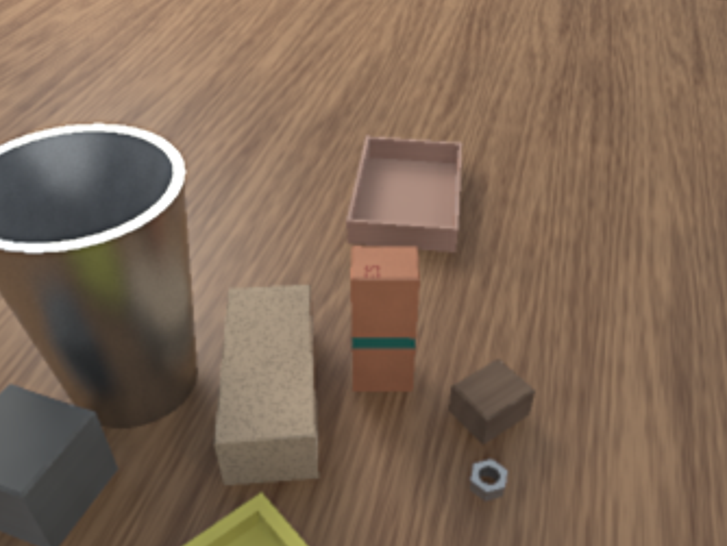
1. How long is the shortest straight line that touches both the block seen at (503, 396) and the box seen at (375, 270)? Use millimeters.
18
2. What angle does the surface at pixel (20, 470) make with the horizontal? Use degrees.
1
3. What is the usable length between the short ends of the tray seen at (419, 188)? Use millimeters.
82
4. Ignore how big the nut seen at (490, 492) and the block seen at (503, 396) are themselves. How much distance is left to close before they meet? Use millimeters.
11
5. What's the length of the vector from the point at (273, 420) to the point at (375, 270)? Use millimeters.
67
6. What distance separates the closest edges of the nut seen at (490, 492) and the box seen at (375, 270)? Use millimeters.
47
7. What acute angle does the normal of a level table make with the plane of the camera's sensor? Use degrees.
41
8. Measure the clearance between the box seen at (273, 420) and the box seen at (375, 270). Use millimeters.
16
